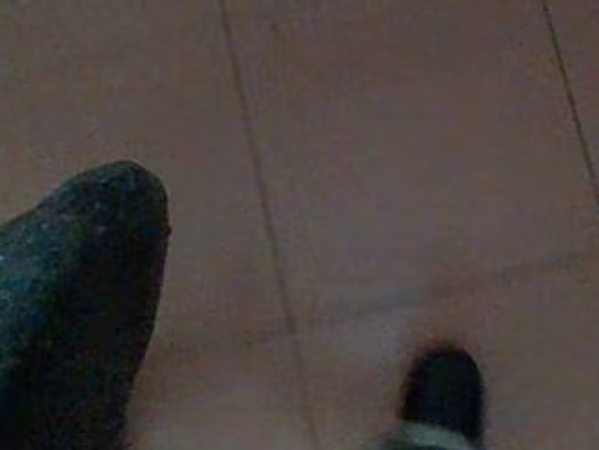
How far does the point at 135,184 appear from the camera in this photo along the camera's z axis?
0.091 m

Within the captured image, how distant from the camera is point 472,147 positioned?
0.644m

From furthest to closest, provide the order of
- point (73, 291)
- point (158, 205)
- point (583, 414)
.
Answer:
point (583, 414) > point (158, 205) > point (73, 291)

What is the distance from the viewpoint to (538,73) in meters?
0.625

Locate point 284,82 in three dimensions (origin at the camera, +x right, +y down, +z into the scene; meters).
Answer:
(-0.014, -0.132, 0.678)

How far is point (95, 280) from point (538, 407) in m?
0.610

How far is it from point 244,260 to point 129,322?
0.602m

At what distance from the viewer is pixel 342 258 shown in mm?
668

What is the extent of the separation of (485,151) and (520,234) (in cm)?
8.0

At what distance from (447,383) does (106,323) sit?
56.7 cm

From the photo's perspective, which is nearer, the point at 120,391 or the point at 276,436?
the point at 120,391

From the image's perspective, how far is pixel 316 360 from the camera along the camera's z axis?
0.669 meters

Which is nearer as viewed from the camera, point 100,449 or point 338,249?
point 100,449

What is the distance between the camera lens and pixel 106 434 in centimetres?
8.3

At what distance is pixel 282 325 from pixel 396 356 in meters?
0.106

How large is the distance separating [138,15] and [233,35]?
9.5 centimetres

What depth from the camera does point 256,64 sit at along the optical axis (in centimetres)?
68.7

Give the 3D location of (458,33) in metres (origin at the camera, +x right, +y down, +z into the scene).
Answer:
(0.142, -0.172, 0.638)

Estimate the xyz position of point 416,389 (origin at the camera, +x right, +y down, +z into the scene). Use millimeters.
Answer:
(100, 138, 626)

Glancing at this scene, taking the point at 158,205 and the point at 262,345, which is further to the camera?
the point at 262,345

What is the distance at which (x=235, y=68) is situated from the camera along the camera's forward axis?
691 mm

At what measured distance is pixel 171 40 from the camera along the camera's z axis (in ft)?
2.311

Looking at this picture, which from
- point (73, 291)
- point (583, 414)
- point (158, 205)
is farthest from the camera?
point (583, 414)
